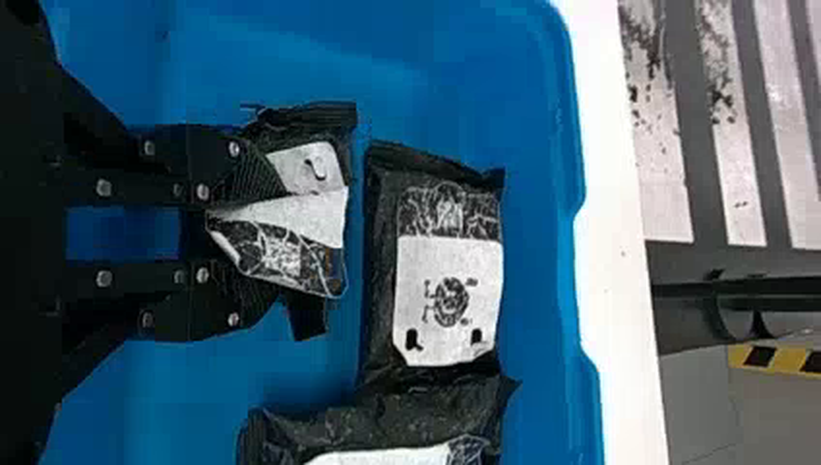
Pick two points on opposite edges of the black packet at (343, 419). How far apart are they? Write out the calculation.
Actual size ≈ 12.2 cm
Edges: (248, 419), (500, 419)
Size in the image = 500 - 248 = 252 px
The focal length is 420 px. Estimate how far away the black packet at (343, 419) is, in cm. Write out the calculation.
Depth = focal length * actual size / size in the image = 420 * 12.2 / 252 = 20.3 cm
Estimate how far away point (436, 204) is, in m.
0.21
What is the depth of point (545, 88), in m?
0.24
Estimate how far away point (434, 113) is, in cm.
27.2
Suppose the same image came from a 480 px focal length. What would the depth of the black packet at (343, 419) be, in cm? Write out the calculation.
Depth = focal length * actual size / size in the image = 480 * 12.2 / 252 = 23.2 cm
